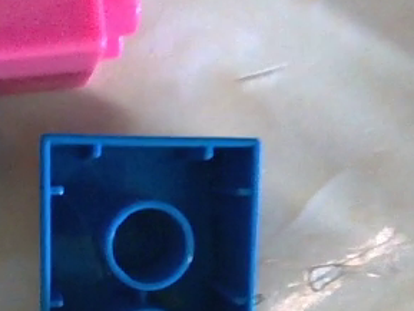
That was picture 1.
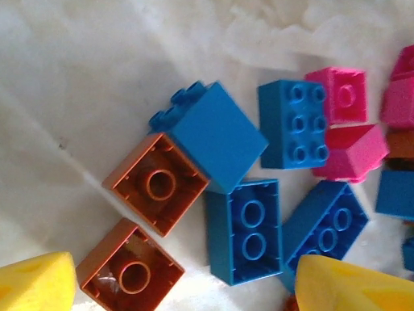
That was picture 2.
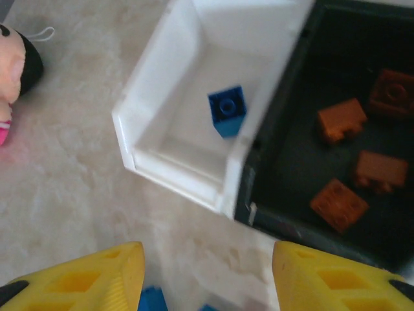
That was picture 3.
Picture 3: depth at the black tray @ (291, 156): 9.4 inches
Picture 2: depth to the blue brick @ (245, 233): 6.2 inches
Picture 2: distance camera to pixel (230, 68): 7.0 inches
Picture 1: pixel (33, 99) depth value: 3.8 inches
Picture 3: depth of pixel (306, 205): 8.9 inches
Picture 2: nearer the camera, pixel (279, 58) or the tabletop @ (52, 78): the tabletop @ (52, 78)
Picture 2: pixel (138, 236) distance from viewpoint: 5.2 inches
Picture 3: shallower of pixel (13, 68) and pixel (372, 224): pixel (372, 224)
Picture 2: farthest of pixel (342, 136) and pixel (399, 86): pixel (399, 86)
